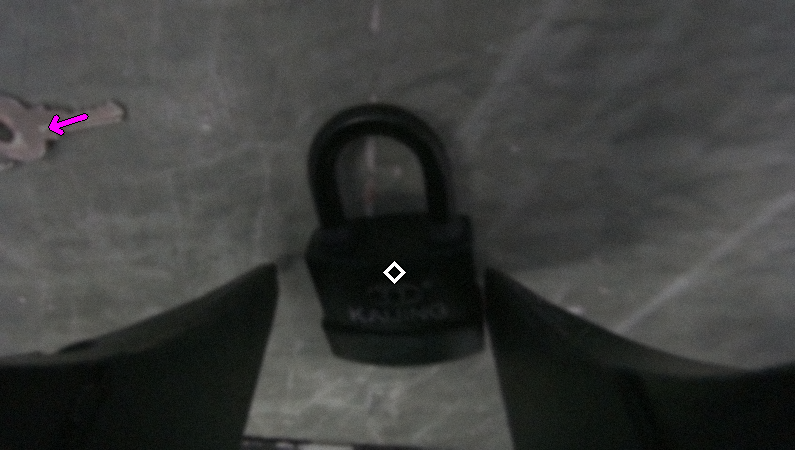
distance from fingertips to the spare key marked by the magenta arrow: 11 cm
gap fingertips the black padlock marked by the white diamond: 3 cm
